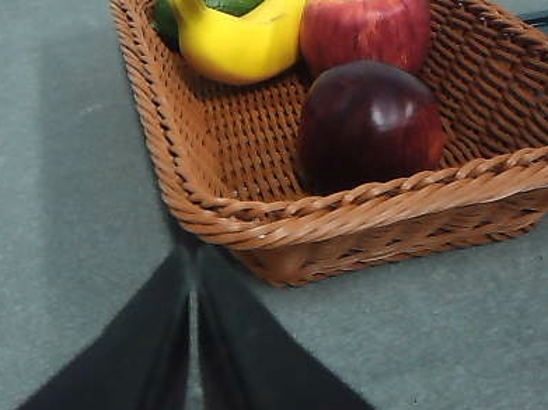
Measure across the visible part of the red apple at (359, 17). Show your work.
Actual size: about 6.6 cm
Edges: (301, 18), (430, 16)
Size in the image = sqrt((430 - 301)^2 + (18 - 16)^2) = 129 px
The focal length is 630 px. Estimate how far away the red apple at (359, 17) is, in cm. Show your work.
Distance = focal length * actual size / size in the image = 630 * 6.6 / 129 = 32.2 cm
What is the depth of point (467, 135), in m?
0.328
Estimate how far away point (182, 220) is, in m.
0.222
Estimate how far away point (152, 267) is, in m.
0.285
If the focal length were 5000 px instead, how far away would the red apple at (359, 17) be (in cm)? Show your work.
Distance = focal length * actual size / size in the image = 5000 * 6.6 / 129 = 255.8 cm
